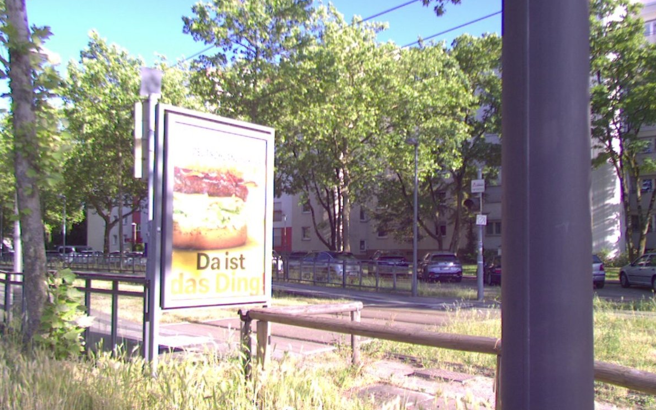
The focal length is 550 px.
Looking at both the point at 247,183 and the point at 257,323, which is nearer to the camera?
the point at 247,183

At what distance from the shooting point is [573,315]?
1064cm

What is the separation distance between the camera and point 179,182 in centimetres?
554

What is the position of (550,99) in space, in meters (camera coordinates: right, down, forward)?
(0.79, -0.36, 1.96)

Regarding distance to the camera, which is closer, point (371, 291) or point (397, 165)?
point (371, 291)

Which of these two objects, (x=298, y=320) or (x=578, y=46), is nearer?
(x=578, y=46)

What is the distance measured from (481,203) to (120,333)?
41011 mm

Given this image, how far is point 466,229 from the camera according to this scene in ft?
142

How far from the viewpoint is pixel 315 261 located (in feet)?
63.8

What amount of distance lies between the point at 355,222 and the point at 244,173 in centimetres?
4651

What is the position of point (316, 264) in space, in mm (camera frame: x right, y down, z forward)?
(-414, 2036, 19163)

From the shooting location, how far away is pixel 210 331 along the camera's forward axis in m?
9.46

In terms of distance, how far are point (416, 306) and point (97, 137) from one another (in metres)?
22.0

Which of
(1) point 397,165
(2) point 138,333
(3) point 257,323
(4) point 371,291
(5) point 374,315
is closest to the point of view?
(2) point 138,333

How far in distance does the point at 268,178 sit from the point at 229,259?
1.00 metres

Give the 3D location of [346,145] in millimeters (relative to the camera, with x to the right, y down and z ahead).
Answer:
(1082, -3319, 31963)

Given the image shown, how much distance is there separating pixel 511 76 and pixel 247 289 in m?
4.46

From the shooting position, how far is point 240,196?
6.04m

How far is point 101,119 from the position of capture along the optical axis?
29.6 meters

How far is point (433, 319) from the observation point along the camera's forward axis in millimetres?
11143

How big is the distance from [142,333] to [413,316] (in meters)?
5.59

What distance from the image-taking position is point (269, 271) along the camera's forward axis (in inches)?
245

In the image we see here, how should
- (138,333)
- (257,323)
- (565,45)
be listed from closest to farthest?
1. (565,45)
2. (138,333)
3. (257,323)
